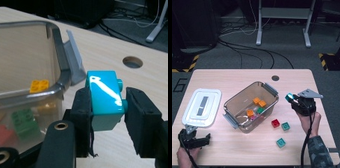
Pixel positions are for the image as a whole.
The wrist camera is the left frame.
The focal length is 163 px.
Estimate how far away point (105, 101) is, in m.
0.094
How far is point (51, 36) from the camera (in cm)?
24.8
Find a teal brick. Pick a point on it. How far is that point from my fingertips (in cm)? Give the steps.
Where the fingertips would meet: at (107, 99), depth ~ 11.2 cm
Teal brick: at (105, 93), depth ~ 9.7 cm
Forward = object depth - fingertip depth = 9.7 - 11.2 = -1.5 cm
Right of the fingertips ~ -0.2 cm
Down from the fingertips ~ -0.4 cm
Straight-line distance = sqrt(forward**2 + right**2 + down**2) = sqrt((-1.5)**2 + (-0.2)**2 + (-0.4)**2) = 1.6 cm
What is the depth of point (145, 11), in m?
2.093
